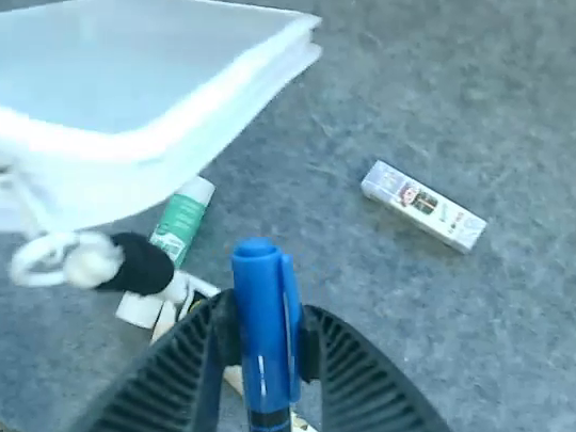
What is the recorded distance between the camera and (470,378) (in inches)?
8.30

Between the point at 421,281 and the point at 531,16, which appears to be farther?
the point at 531,16

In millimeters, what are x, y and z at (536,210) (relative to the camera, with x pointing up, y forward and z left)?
(3, 227, -118)

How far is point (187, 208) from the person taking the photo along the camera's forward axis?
24.3 cm

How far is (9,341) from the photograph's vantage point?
0.853ft

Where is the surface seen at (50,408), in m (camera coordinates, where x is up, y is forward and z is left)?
(-0.097, 0.245, 0.119)

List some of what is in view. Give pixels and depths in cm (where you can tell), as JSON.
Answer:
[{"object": "pouch", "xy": [126, 92]}, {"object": "glue stick", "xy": [180, 223], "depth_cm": 24.1}, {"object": "small white eraser box", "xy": [422, 205], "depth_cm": 22.3}, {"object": "blue marker", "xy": [265, 337], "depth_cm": 12.1}]

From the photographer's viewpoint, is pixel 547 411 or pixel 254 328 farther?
pixel 547 411

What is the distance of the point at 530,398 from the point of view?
0.20 metres

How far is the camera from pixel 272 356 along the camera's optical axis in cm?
12.2

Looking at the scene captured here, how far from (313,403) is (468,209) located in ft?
0.39

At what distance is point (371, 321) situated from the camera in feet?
0.74

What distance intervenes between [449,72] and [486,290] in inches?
4.60

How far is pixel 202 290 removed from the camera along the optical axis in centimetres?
23.8

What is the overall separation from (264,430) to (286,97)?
0.621 feet

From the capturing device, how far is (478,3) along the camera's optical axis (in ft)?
0.87

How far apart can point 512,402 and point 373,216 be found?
10.3 cm

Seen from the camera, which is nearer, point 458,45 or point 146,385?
point 146,385
